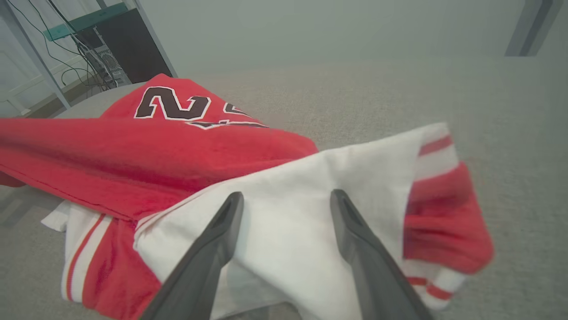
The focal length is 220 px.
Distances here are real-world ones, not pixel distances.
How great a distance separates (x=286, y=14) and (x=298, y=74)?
0.324 meters

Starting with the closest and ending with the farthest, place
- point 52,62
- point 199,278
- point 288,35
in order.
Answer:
point 199,278 → point 288,35 → point 52,62

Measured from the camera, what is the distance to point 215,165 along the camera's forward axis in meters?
0.140

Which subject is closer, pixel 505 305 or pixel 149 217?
pixel 505 305

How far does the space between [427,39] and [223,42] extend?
0.507m

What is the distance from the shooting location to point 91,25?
0.841 m

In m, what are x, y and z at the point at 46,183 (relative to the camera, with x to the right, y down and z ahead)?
(-0.182, 0.019, 0.161)

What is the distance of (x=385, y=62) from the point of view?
0.884 feet

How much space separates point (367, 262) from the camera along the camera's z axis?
0.223 ft

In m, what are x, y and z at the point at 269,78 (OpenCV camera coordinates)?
(-0.018, -0.111, 0.301)

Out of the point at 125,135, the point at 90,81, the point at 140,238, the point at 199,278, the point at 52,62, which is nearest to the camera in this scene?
the point at 199,278

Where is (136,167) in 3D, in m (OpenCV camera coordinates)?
(-0.101, 0.006, 0.150)

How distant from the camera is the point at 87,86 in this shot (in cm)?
137.4

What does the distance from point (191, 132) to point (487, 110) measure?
232 mm

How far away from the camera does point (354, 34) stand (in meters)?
0.508

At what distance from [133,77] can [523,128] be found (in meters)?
1.309

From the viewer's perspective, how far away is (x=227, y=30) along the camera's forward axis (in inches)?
22.85

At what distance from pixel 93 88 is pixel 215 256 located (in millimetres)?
1811

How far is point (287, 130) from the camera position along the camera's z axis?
0.645 ft

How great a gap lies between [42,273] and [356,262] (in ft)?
0.715

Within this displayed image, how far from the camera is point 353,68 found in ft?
0.902

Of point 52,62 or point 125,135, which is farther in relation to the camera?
point 52,62

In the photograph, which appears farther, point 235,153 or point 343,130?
point 343,130
